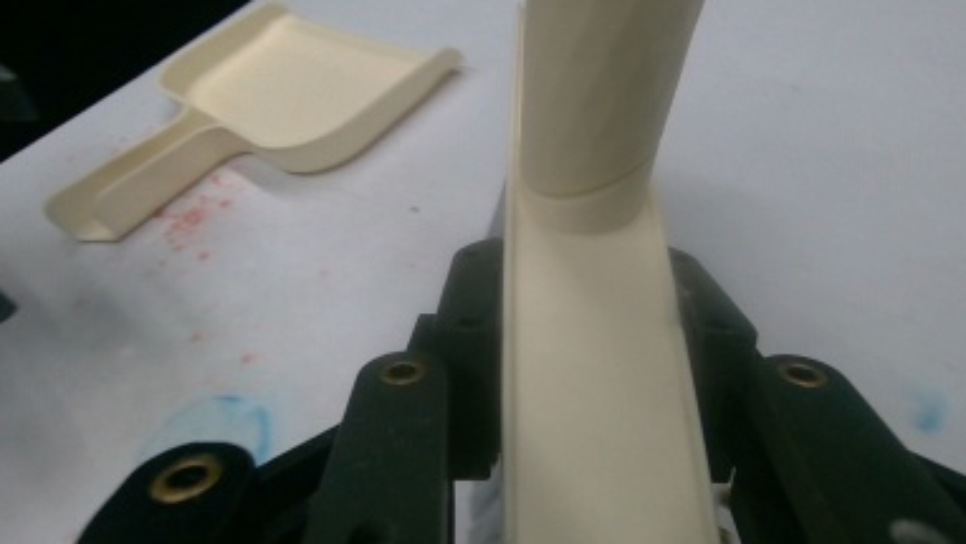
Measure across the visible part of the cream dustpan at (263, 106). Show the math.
Real size ≈ 18.6 cm
Endpoints: (58, 224), (379, 40)
Size in the image = √((379 - 58)² + (224 - 40)²) = 370 px
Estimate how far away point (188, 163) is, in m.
0.266
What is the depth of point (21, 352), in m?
0.224
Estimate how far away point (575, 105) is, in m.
0.083
